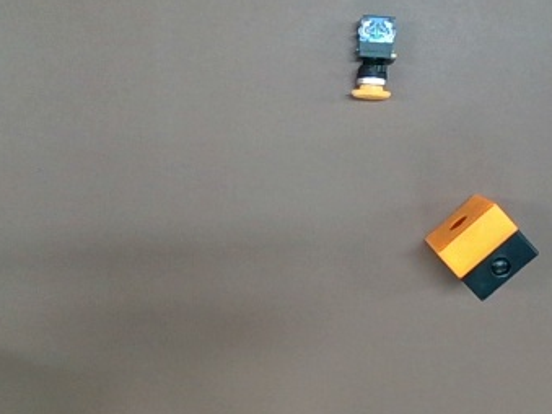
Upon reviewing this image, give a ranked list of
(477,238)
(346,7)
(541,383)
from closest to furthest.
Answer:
(477,238)
(346,7)
(541,383)

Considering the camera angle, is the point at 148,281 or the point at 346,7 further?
the point at 148,281

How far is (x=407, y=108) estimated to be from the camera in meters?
0.647

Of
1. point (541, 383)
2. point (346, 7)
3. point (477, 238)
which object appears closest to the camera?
point (477, 238)

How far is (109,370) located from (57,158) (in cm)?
24.3

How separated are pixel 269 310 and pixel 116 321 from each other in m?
0.172

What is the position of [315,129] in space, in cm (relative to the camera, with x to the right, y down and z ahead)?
(4.1, -8.0, 65.6)

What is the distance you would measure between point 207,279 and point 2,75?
12.03 inches

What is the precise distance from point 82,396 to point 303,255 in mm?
303

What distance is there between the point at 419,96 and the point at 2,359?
545 mm

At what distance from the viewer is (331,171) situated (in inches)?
26.05

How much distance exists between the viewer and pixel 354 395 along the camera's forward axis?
27.49 inches

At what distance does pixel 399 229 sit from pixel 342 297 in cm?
9.6

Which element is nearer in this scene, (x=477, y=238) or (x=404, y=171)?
(x=477, y=238)

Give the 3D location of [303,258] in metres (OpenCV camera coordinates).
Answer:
(0.030, 0.055, 0.678)

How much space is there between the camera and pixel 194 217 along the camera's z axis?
67.8 cm

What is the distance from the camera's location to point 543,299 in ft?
2.196

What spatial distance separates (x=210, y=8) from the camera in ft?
2.111

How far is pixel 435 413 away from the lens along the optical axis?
0.696m

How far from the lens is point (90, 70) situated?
2.167 ft

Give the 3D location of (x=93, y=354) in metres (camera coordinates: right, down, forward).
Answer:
(-0.205, 0.166, 0.708)

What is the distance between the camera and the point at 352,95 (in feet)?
2.117
